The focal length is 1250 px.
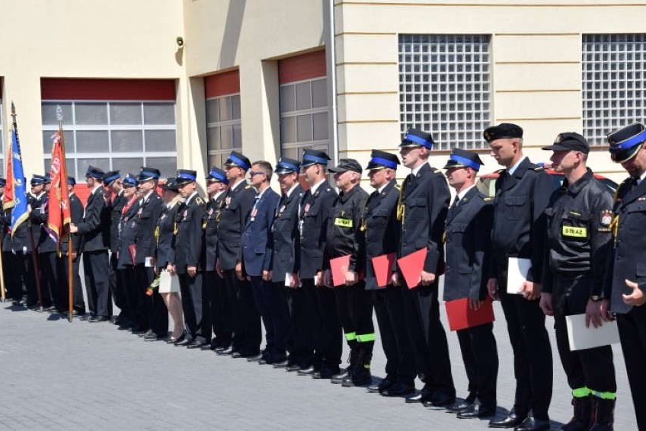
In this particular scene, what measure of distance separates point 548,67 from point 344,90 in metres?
3.76

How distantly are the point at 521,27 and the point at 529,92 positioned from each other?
1.14 metres

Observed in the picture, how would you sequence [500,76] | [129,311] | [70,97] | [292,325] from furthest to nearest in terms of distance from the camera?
[70,97]
[500,76]
[129,311]
[292,325]

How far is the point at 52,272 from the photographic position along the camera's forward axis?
59.3 ft

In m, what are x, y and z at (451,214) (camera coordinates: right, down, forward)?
(0.94, -0.01, 9.16)

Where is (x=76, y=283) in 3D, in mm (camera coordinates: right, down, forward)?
(-3481, 963, 17608)

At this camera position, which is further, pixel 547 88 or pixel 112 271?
pixel 547 88

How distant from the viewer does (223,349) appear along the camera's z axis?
43.2 feet

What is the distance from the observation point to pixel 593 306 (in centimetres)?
743

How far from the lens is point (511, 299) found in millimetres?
8501

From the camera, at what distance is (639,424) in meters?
7.16

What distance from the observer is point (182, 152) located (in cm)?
2973

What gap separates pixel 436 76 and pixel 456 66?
1.44 ft

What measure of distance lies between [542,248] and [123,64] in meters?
21.7

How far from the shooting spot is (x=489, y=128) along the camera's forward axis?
8704 mm

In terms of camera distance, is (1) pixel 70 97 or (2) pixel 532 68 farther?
(1) pixel 70 97

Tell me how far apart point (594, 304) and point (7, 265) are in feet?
48.2

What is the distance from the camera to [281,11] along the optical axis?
23436 millimetres

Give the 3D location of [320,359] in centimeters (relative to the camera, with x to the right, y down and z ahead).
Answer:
(-2, 131, 1134)

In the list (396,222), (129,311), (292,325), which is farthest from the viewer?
(129,311)

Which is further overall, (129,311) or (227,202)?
(129,311)

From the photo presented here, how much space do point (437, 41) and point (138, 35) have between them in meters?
9.44

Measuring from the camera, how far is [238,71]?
26.4 m
